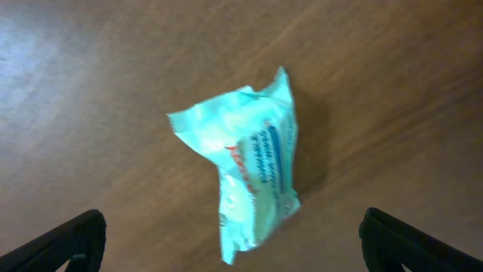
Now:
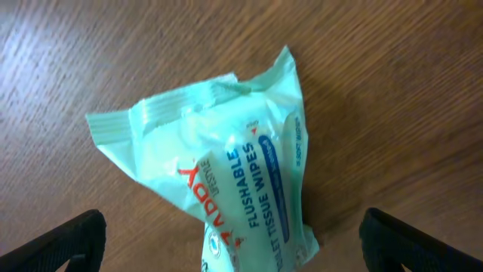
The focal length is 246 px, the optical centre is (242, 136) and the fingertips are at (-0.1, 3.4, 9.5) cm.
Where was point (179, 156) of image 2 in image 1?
[224, 138]
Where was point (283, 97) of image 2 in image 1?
[281, 101]
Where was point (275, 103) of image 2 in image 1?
[276, 105]
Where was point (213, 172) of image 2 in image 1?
[243, 148]
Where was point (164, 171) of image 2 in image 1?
[215, 148]
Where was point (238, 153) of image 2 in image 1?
[256, 136]
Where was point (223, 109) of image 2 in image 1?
[246, 109]
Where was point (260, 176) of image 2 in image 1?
[268, 150]
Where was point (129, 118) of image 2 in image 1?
[190, 115]
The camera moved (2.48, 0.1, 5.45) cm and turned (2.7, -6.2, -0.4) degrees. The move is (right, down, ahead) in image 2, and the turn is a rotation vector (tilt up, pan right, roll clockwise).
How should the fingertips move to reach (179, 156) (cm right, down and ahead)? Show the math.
Same point in image 1: (224, 138)
Lens distortion: small
Corrected for the turn = (224, 138) rotated by (-2.7, 6.2, 0.4) degrees = (251, 150)
Disparity in x = 251 - 179 = 72 px
Pixels from centre = 251 - 242 = 9 px
Depth = (focal length * move right - pixels from centre * move ahead) / disparity = (246 * 2.48 - 9 * 5.45) / 72 = (610.08 - 49.05) / 72 = 561.03 / 72 = 7.8 cm
Right of the camera = (x - centre x) * depth / focal length = (179 - 242) * 7.8 / 246 = -2.0 cm
Down from the camera = (y - centre y) * depth / focal length = (156 - 136) * 7.8 / 246 = 0.6 cm
Offset = (right, down, depth) - fingertips = (-2.0, 0.6, 7.8) - (-0.1, 3.4, 9.5) = (-1.9, -2.8, -1.7) cm
Between the fingers? no
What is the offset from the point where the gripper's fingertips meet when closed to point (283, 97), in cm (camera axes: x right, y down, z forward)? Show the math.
Same point in image 1: (281, 101)
Lens distortion: small
Corrected for the turn = (281, 101) rotated by (-2.7, 6.2, 0.4) degrees = (309, 112)
Disparity in x = 309 - 283 = 26 px
Pixels from centre = 309 - 242 = 67 px
Depth = (focal length * move right - pixels from centre * move ahead) / disparity = (246 * 2.48 - 67 * 5.45) / 26 = (610.08 - 365.15) / 26 = 244.93 / 26 = 9.4 cm
Right of the camera = (x - centre x) * depth / focal length = (283 - 242) * 9.4 / 246 = 1.6 cm
Down from the camera = (y - centre y) * depth / focal length = (97 - 136) * 9.4 / 246 = -1.5 cm
Offset = (right, down, depth) - fingertips = (1.6, -1.5, 9.4) - (-0.1, 3.4, 9.5) = (1.7, -4.9, -0.1) cm
Between the fingers? no
